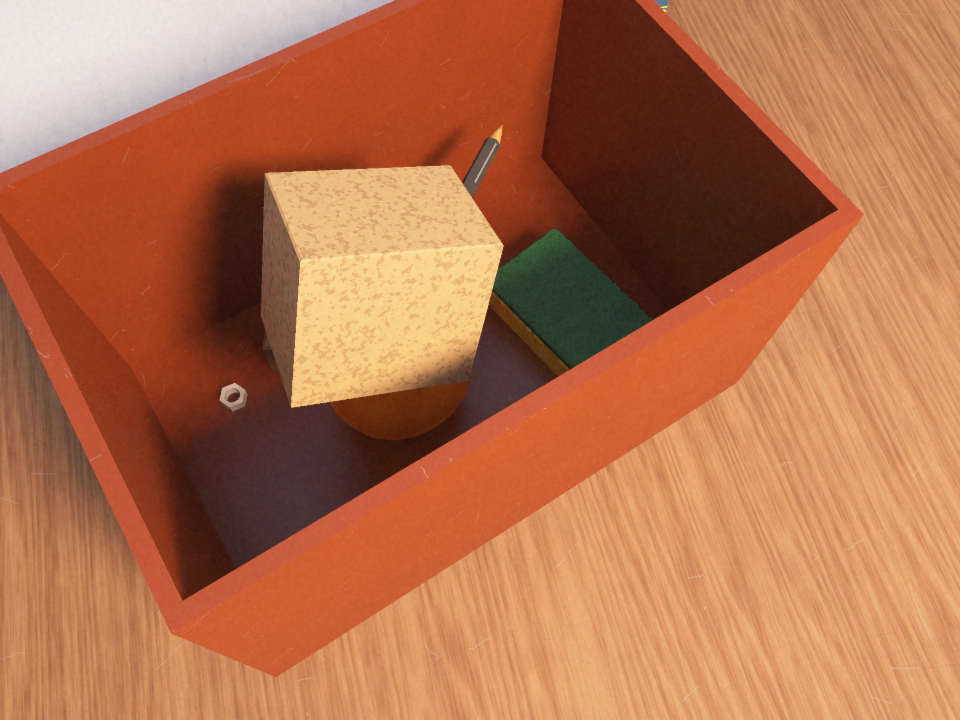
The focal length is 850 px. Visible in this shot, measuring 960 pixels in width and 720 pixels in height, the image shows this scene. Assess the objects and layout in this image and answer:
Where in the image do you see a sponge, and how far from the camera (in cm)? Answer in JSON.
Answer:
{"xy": [562, 303], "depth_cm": 48.1}

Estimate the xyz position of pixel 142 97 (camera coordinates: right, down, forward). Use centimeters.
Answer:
(-22.4, -17.5, 56.4)

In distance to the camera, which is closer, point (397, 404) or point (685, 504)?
point (397, 404)

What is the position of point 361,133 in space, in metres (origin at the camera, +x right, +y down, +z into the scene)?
(-0.061, -0.116, 0.435)

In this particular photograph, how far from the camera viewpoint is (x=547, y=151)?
0.545m

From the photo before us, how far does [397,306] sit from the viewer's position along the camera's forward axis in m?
0.336

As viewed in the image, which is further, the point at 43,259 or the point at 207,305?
the point at 207,305

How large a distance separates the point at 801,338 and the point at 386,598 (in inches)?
11.28

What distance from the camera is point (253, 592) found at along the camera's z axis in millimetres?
283

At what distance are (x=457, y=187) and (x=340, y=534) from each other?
155 mm

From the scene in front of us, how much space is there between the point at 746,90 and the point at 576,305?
0.231 meters

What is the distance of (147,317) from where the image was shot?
0.457 metres

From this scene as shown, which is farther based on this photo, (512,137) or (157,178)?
(512,137)

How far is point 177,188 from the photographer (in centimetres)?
39.2

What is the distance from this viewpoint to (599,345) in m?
0.470

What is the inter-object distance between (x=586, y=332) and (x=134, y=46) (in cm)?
37.4

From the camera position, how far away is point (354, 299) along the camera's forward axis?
324 mm

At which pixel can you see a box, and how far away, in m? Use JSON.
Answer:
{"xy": [373, 280], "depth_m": 0.321}

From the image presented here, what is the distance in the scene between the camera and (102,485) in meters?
0.287
